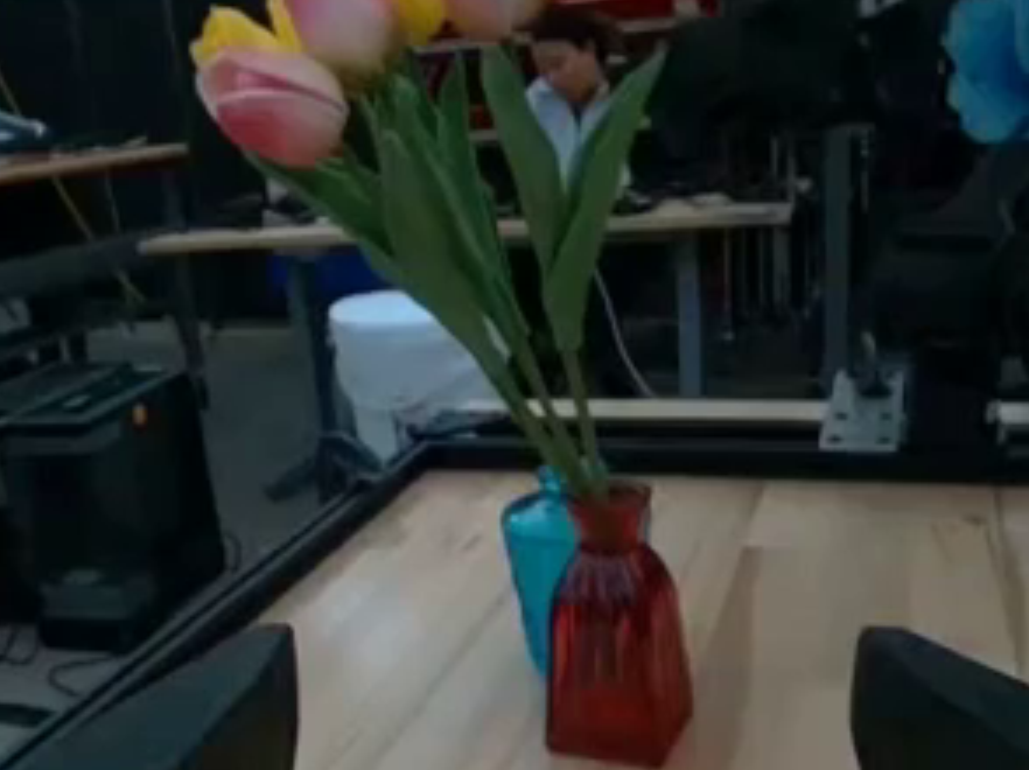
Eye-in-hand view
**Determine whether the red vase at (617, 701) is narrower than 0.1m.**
Yes

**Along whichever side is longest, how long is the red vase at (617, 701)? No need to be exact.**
About 0.12m

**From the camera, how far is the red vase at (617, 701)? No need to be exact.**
About 0.46m

